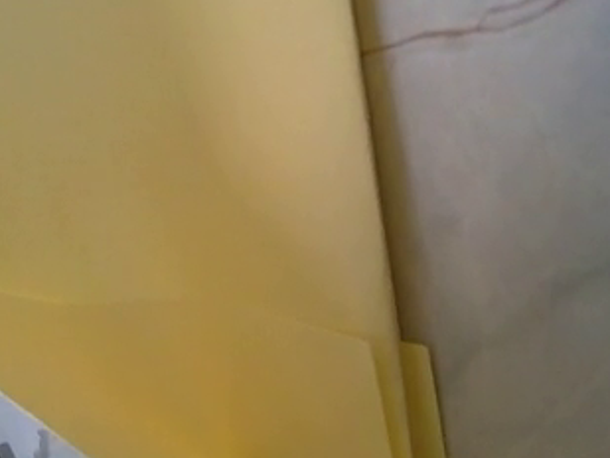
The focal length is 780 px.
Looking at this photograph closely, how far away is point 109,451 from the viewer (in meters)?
0.080

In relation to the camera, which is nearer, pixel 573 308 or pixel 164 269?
pixel 573 308

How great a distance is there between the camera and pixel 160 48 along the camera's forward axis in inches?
3.04

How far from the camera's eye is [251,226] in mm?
77

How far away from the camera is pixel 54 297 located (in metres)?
0.081

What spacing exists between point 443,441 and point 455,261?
0.018m

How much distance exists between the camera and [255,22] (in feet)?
0.238

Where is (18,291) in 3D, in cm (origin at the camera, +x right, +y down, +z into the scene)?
(-3.1, 0.7, 8.0)

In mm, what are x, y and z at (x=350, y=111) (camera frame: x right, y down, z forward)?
(4, -10, 71)

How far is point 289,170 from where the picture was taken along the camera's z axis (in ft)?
0.243

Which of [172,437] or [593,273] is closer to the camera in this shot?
[593,273]

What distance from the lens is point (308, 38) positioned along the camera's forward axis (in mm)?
71

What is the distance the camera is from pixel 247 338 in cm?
7.9

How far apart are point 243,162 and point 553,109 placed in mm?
31

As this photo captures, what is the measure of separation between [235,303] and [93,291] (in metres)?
0.016

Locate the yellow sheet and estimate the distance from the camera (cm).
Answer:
(58, 123), 8.0 cm
